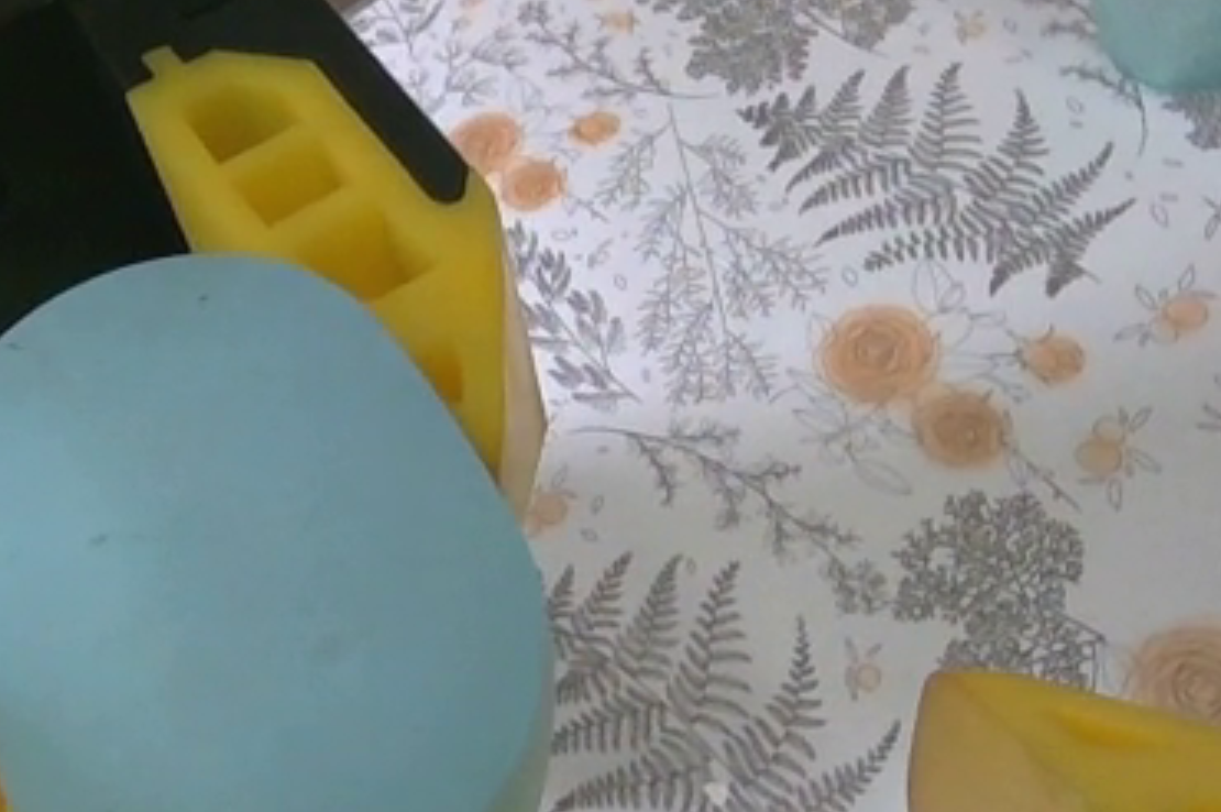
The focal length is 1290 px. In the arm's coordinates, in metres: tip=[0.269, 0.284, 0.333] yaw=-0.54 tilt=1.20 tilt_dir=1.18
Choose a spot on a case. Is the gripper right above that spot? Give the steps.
Case: at (239, 615)
Going straight down, the gripper lands at: (461, 740)
Offset right in the image ≈ -0.012 m
Offset up in the image ≈ 0.006 m
Image right, in the arm's axes = (cos(yaw), sin(yaw)) = (cos(-0.54), sin(-0.54)) = (0.858, -0.514)
Image up, in the arm's axes = (-sin(yaw), cos(yaw)) = (0.514, 0.858)
Move = offset right × image right + offset up × image up = -0.012 × (0.858, -0.514) + 0.006 × (0.514, 0.858) = (-0.007, 0.011) m
New position = tip + move = (0.269, 0.284) + (-0.007, 0.011) = (0.262, 0.295) m
Length of the move = √((-0.007)² + 0.011²) = 0.013 m
Lined up (within 0.02 m)? 0.013 < 0.02, so yes
